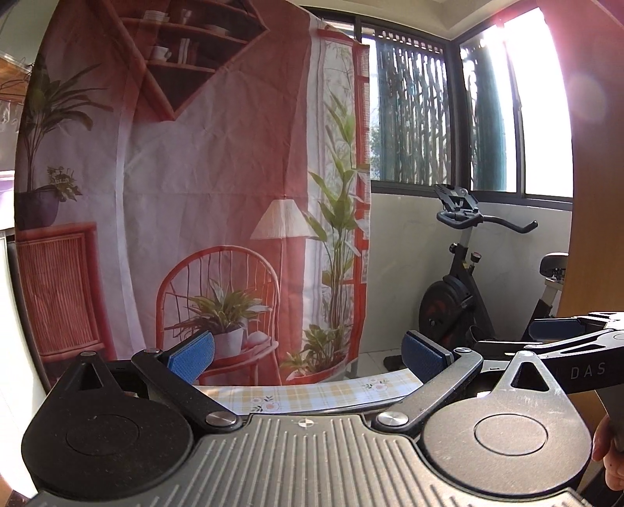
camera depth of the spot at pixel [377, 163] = 168.2 centimetres.
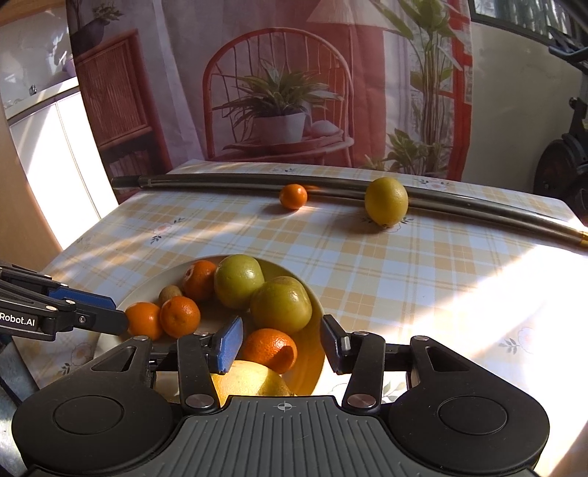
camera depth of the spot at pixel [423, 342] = 8.5 centimetres.
